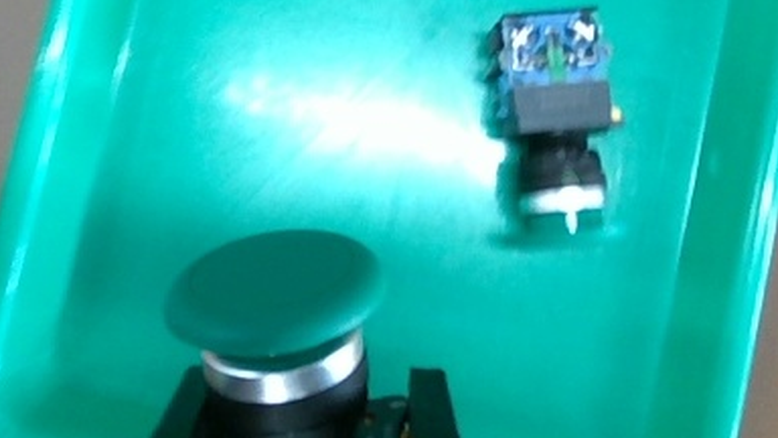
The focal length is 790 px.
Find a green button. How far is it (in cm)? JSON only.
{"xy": [276, 321], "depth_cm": 13.5}
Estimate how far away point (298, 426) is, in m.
0.133
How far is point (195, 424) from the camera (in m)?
0.136
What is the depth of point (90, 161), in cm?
27.5
